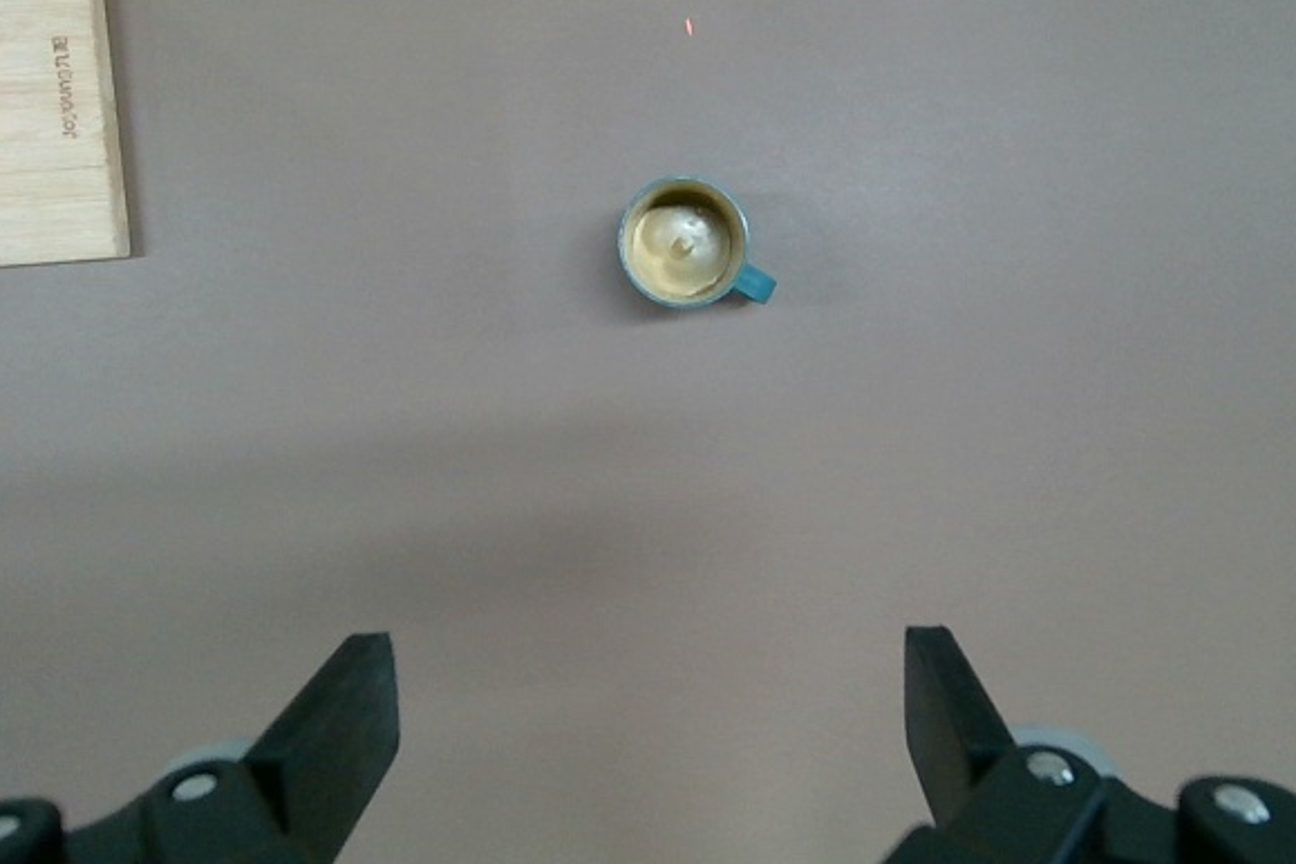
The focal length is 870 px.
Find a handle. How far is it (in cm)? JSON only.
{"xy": [755, 283], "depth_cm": 61.7}
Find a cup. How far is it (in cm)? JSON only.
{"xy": [681, 231], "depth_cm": 62.8}
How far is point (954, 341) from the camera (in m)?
0.64
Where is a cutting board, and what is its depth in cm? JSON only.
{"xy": [54, 142], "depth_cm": 59.9}
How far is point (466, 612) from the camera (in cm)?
64.7
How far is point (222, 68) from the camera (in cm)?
61.6
